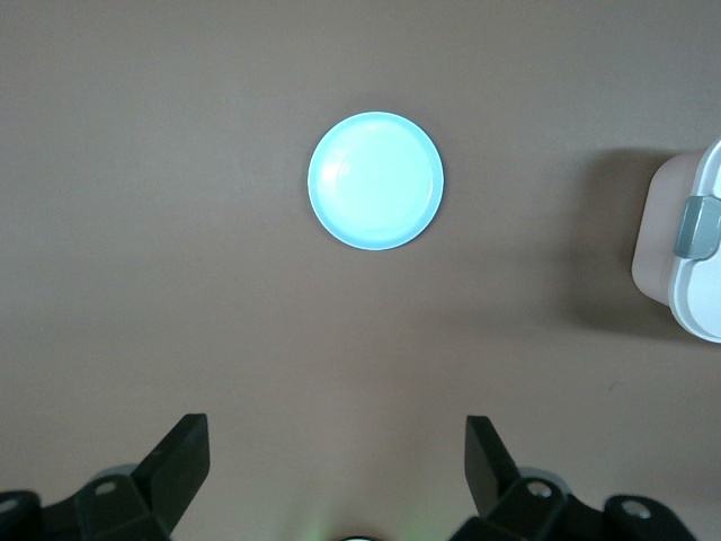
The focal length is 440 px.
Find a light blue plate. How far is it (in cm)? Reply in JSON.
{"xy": [376, 168], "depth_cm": 60.6}
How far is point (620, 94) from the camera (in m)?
0.575
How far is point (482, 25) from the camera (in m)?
0.571
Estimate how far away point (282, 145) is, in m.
0.614
